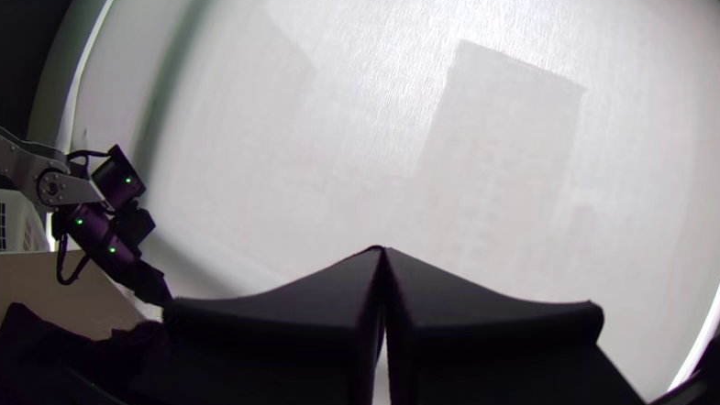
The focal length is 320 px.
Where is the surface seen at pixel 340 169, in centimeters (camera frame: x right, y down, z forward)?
(-3.1, -5.2, 50.3)

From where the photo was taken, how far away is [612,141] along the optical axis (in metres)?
0.392

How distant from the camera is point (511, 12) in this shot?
0.419 m

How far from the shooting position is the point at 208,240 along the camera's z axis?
0.575m

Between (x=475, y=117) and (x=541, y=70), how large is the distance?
0.145m

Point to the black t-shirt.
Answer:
(45, 358)

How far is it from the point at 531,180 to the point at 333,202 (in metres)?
0.315

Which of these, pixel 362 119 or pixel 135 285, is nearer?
pixel 135 285

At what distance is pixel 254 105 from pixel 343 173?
215 mm

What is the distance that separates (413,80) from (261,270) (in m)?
0.421

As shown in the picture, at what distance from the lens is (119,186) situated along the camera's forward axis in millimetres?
290

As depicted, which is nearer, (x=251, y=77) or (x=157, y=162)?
(x=251, y=77)

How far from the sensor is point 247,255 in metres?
0.554

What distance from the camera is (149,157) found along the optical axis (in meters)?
0.610

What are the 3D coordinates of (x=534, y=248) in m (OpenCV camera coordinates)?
(0.270, 0.078, 0.437)

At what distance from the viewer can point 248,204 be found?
0.548 meters

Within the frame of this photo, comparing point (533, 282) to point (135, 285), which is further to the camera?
point (533, 282)

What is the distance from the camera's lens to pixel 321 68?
504 millimetres
